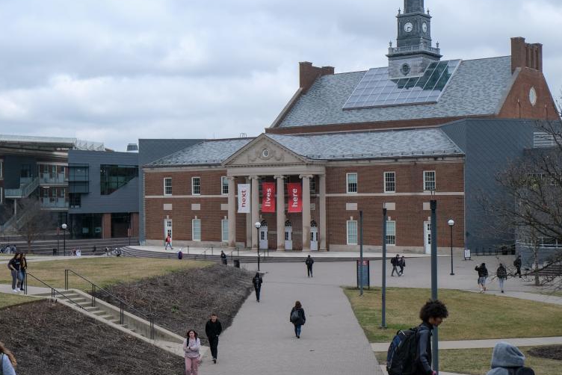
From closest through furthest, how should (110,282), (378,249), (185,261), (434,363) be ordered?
(434,363) < (110,282) < (185,261) < (378,249)

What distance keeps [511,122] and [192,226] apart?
32074 millimetres

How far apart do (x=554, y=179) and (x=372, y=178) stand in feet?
136

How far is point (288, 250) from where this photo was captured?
228 feet

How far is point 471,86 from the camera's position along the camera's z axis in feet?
242

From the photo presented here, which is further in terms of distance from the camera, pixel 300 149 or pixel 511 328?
pixel 300 149

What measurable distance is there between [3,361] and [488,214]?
160ft

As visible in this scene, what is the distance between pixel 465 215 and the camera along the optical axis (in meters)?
61.3

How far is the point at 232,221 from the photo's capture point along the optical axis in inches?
2870

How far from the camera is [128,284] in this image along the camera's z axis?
106 feet

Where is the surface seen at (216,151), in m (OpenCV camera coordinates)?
(-6.31, -3.54, 77.36)

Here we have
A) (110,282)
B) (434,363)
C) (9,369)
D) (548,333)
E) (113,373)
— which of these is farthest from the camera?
(110,282)

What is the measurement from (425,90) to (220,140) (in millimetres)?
20813

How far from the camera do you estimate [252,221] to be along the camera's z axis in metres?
70.7

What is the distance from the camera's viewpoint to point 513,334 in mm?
27143

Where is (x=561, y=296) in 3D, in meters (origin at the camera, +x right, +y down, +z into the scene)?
(13.49, 5.26, 37.54)

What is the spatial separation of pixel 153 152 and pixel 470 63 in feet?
107

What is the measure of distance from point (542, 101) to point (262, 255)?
3194cm

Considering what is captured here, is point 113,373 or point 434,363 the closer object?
point 434,363

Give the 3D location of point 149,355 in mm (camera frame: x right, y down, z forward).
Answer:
(-3842, 4890, 23091)

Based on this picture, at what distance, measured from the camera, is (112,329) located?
24.4 metres

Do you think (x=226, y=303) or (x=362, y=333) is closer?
(x=362, y=333)

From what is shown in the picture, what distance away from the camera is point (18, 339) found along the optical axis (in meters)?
20.5
